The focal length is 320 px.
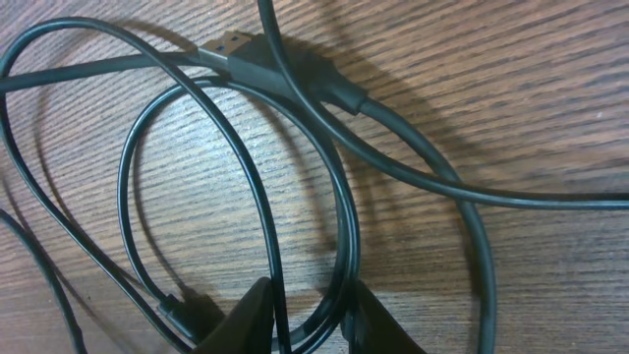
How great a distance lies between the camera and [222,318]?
12.7 centimetres

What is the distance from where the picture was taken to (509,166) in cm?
8.1

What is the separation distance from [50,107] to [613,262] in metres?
0.198

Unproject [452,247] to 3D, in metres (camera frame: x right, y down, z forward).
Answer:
(0.040, 0.020, 0.090)

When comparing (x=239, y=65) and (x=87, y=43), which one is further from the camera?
(x=87, y=43)

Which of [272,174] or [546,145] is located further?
[272,174]

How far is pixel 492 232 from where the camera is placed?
0.086 m

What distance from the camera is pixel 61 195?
143 millimetres

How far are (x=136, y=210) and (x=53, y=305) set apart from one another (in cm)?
9.2

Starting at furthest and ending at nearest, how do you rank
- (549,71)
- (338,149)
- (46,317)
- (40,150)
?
1. (46,317)
2. (40,150)
3. (338,149)
4. (549,71)

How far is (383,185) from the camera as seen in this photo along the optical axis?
93 mm

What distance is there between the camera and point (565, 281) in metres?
0.082

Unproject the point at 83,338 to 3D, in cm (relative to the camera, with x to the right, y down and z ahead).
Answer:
(-11.9, 8.5, 16.4)

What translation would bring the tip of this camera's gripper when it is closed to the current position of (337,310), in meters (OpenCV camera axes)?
(0.008, 0.006, 0.002)

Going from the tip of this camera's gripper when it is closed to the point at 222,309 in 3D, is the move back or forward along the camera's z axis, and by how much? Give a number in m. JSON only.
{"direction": "forward", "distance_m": 0.031}

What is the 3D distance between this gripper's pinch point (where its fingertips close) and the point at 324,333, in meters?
0.016

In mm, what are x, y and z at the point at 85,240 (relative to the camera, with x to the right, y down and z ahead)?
(-104, 29, 145)

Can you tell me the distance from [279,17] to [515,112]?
0.068 meters

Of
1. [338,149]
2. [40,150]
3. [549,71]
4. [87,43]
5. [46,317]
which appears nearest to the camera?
[549,71]

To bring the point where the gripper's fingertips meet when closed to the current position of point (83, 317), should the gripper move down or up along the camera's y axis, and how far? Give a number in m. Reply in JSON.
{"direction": "down", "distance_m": 0.037}

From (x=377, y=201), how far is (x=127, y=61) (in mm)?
97

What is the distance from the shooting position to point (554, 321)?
0.086 metres

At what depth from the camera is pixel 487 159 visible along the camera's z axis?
8.2 cm

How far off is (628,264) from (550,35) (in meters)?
0.058

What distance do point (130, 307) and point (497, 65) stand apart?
0.170 metres

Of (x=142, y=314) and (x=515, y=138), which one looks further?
(x=142, y=314)

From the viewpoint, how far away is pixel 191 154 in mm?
113
